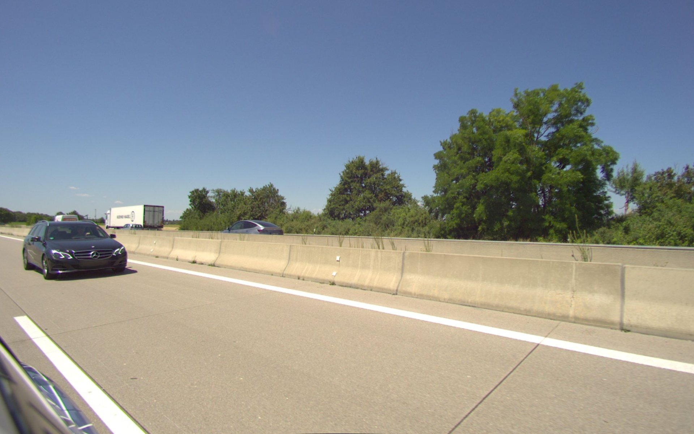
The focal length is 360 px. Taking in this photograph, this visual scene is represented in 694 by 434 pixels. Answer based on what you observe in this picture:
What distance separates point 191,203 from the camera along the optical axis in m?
68.1

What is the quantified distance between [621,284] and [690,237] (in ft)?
81.2

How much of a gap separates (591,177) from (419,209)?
16.6m

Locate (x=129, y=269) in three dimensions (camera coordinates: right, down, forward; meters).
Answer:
(-6.61, 1.63, 11.26)

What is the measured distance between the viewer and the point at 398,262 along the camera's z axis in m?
7.25

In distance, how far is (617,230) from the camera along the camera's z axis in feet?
85.2

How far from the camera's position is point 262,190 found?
210 feet

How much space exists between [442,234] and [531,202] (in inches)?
299

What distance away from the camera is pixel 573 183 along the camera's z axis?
25708mm

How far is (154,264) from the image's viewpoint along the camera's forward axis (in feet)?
41.0

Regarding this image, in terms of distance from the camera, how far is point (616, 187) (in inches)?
1227

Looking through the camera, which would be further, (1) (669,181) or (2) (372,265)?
(1) (669,181)

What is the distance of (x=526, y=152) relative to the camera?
2756 cm

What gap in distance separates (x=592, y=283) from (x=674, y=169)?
30645 millimetres

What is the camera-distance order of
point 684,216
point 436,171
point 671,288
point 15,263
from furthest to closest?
point 436,171 > point 684,216 > point 15,263 > point 671,288

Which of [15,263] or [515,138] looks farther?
[515,138]

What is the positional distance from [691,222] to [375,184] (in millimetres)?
28557

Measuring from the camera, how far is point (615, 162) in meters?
26.9

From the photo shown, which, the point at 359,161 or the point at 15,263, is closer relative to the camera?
the point at 15,263

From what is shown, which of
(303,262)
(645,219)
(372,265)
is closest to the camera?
(372,265)

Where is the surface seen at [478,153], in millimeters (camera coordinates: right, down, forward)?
(12405, -5533, 32790)

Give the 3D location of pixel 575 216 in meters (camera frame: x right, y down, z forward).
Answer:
(17.08, 0.04, 26.38)

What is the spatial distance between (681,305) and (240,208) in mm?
57622
